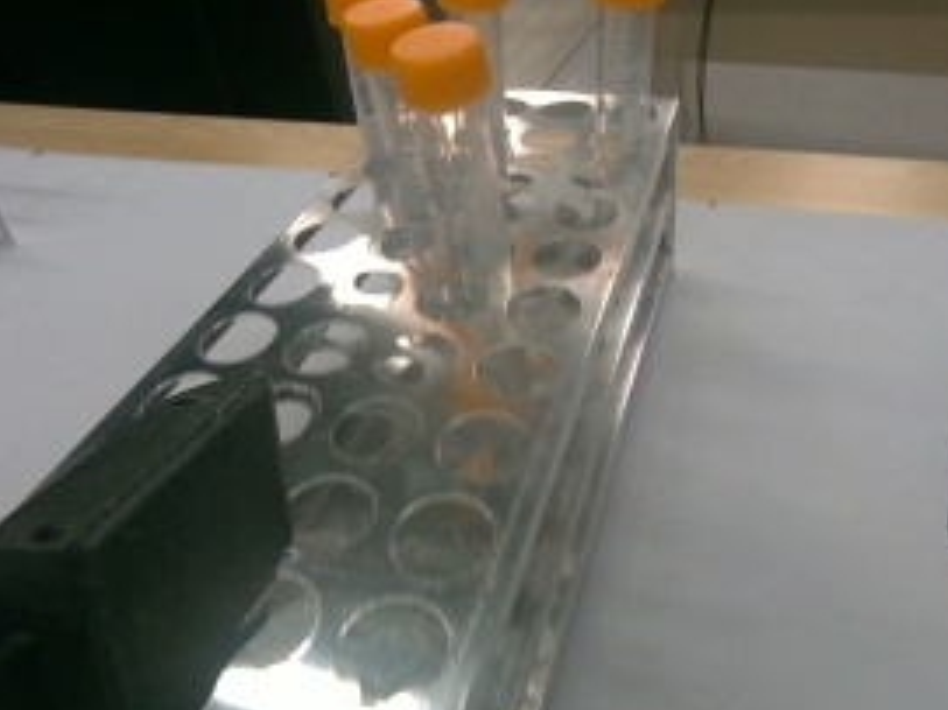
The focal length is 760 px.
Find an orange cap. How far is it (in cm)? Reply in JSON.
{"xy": [439, 57], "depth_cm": 16.0}
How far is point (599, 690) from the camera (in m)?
0.19
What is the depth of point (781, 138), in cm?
187.5
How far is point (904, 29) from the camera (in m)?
1.28
